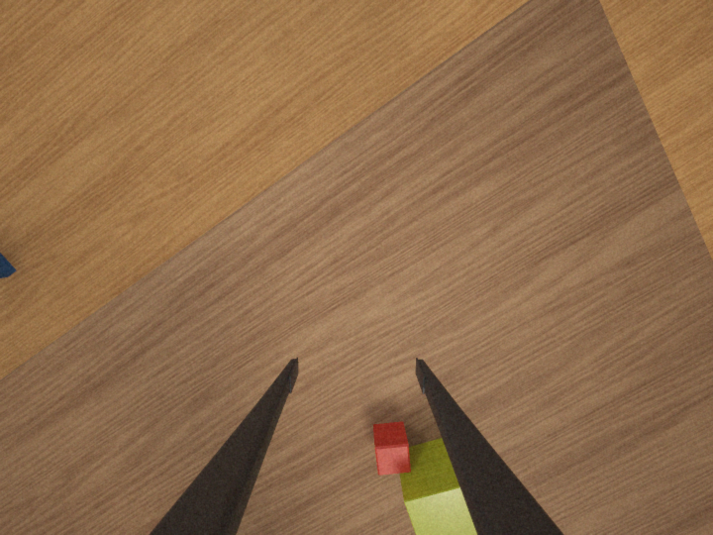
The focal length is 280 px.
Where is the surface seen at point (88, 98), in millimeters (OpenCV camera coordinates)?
(-933, -588, 967)

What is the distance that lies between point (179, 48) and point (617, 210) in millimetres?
1282

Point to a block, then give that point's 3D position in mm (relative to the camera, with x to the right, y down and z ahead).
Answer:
(435,492), at (62, 178, 219)

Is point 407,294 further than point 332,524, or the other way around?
point 332,524

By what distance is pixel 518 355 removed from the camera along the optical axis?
9.84 inches

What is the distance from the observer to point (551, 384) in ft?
0.838

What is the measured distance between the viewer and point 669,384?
25.5cm

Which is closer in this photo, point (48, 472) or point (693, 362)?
point (693, 362)

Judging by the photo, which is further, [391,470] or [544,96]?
[391,470]

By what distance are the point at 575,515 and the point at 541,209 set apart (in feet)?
1.028

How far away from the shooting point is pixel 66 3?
0.914 metres

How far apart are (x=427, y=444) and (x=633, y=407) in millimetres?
195

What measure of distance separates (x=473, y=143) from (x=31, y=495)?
53.6cm

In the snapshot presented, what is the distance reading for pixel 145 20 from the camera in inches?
36.31

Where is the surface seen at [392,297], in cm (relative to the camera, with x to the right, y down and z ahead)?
(3.1, 2.6, 24.0)

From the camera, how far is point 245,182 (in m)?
1.017

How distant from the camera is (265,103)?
968mm

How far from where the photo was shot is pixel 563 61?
206 mm
